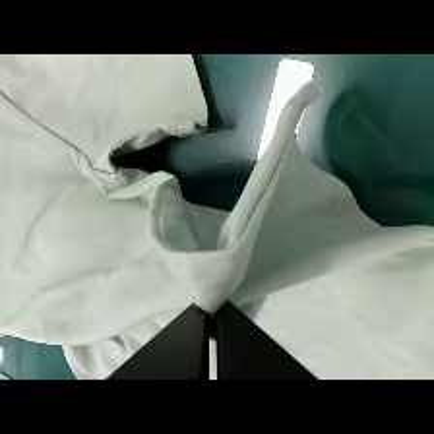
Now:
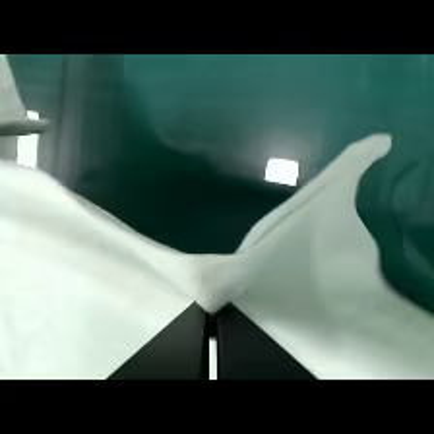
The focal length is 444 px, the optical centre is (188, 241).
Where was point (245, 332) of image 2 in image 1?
on the gripper
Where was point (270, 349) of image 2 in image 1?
on the gripper
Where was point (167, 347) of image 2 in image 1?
on the gripper
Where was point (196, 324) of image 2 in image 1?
on the gripper
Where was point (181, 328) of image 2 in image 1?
on the gripper
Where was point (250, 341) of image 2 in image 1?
on the gripper
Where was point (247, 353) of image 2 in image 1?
on the gripper
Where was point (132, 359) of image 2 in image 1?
on the gripper
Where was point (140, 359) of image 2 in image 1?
on the gripper
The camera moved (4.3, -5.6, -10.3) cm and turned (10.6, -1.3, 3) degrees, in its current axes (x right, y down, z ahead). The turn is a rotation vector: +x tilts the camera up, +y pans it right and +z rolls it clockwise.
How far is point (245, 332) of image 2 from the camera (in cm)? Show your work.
Same point in image 1: it moves with the camera, so can't triangulate
Estimated depth ≈ 13.0 cm
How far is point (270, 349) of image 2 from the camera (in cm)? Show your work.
Same point in image 1: it moves with the camera, so can't triangulate
Estimated depth ≈ 11.8 cm
